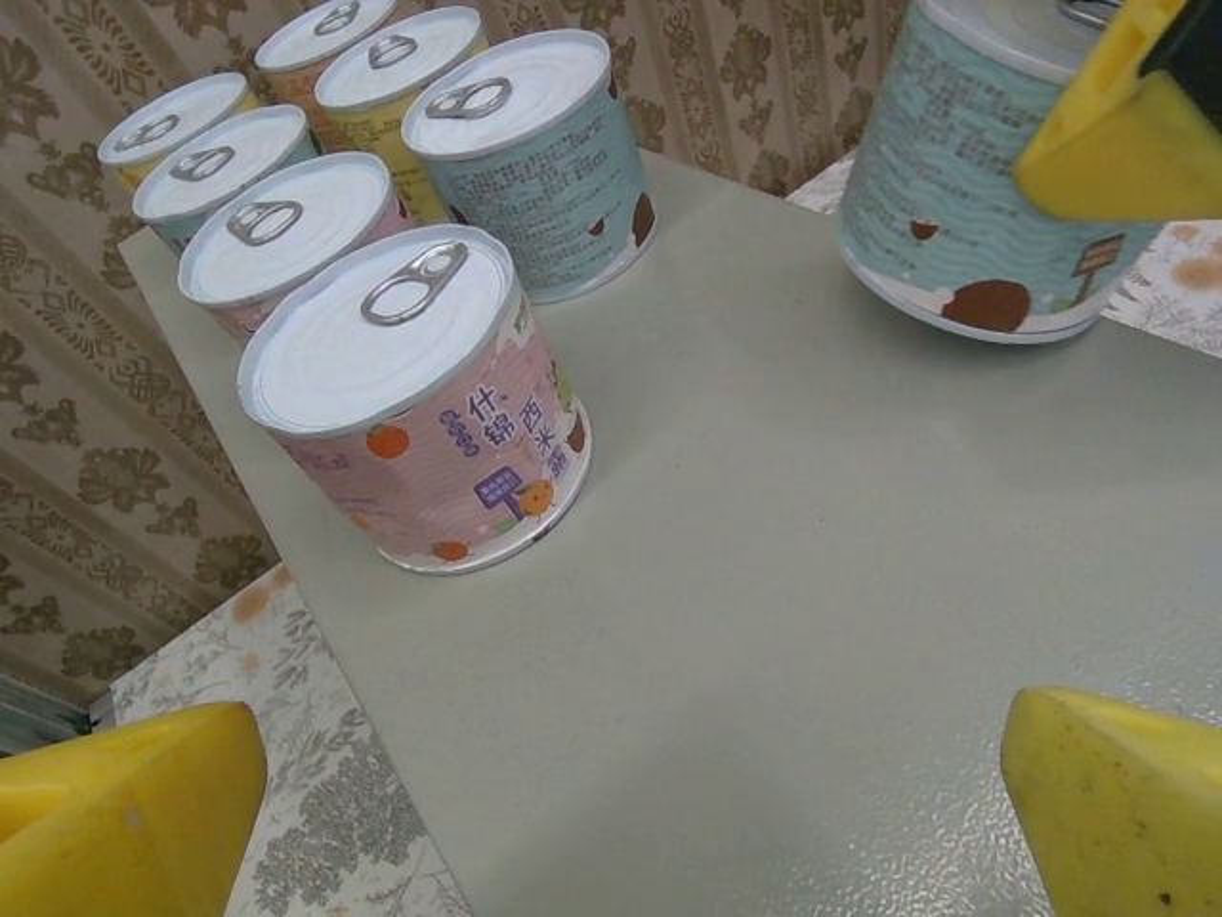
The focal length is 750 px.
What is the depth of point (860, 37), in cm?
81.8
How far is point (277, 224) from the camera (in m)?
0.24
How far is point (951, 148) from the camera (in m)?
0.16
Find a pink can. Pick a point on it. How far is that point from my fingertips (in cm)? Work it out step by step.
Where the fingertips would meet: pixel (631, 731), depth ≈ 9.4 cm
Pink can: pixel (430, 411), depth ≈ 16.6 cm
Ahead = object depth − fingertip depth = 16.6 − 9.4 = 7.2 cm
Right of the fingertips ≈ -4.3 cm
Down from the fingertips ≈ -4.5 cm
Distance = √(ahead² + right² + down²) = √(7.2² + (-4.3)² + (-4.5)²) = 9.5 cm
